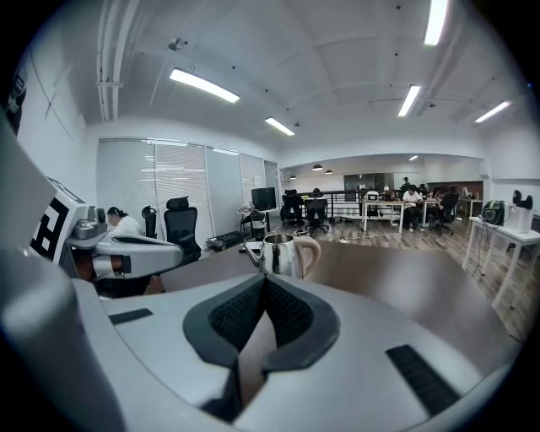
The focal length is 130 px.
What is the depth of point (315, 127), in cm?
398.5
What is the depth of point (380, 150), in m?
2.999
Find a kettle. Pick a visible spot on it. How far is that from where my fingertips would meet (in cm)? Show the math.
Where the fingertips would meet: at (260, 272), depth ≈ 10.7 cm
Kettle: at (280, 256), depth ≈ 36.0 cm
Ahead = object depth - fingertip depth = 36.0 - 10.7 = 25.3 cm
Right of the fingertips ≈ 4.2 cm
Down from the fingertips ≈ 7.7 cm
Total distance = sqrt(ahead^2 + right^2 + down^2) = sqrt(25.3^2 + 4.2^2 + 7.7^2) = 26.8 cm
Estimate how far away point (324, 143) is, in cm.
396.3
